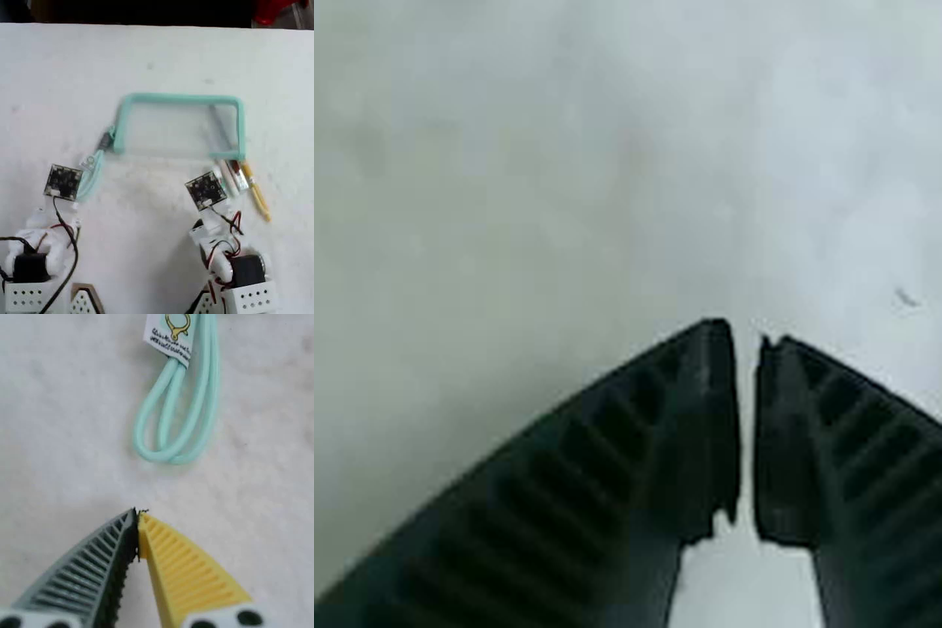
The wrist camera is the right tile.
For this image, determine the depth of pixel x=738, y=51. 17.1 centimetres
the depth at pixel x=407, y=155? 17.0 centimetres
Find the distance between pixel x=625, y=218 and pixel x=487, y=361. 2.4 centimetres
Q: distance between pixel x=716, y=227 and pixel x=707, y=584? 4.6 centimetres
